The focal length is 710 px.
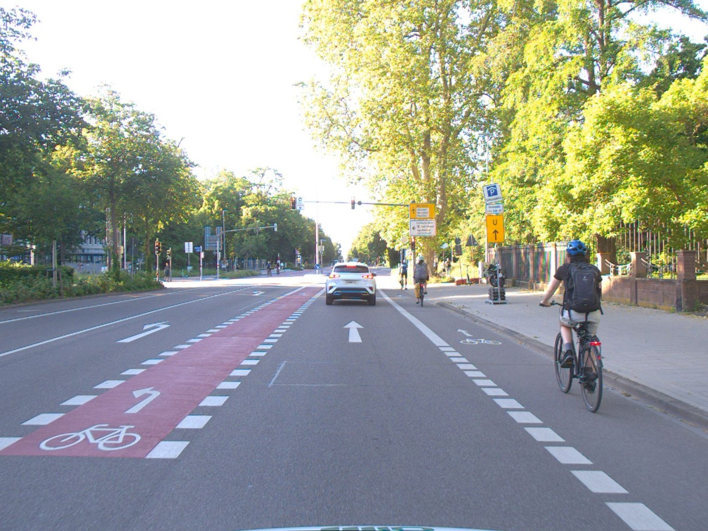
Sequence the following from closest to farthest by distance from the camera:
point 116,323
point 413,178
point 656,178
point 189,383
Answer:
point 189,383, point 116,323, point 656,178, point 413,178

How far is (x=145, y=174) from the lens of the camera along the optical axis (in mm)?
41048

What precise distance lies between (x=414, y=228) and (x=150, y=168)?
18808 mm

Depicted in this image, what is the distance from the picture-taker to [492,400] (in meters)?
7.93

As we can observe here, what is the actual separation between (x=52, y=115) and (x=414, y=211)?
1146 inches

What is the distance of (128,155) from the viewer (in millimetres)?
38553

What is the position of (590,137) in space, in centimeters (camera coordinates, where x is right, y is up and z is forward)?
(697, 360, 2118)

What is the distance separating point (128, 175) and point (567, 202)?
24174 mm

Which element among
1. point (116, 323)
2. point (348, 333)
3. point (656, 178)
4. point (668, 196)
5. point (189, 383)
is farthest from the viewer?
point (668, 196)

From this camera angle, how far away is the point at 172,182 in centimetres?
4127

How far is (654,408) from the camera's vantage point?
7.75 m

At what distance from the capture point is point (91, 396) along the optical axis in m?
7.94

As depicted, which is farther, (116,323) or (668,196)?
(668,196)

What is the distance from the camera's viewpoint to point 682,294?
1777 centimetres

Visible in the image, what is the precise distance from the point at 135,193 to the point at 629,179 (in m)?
28.8

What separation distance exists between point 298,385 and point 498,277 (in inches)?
1118

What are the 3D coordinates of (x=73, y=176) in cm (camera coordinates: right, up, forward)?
(-1529, 464, 3861)

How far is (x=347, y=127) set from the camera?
167 feet

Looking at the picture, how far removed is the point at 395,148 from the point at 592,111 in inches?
1243

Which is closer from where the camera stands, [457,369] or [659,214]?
[457,369]

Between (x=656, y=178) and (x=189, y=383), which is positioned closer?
(x=189, y=383)

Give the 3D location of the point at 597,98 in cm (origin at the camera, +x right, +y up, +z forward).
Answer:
(695, 456, 2054)

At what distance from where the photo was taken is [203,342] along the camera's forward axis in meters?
13.2
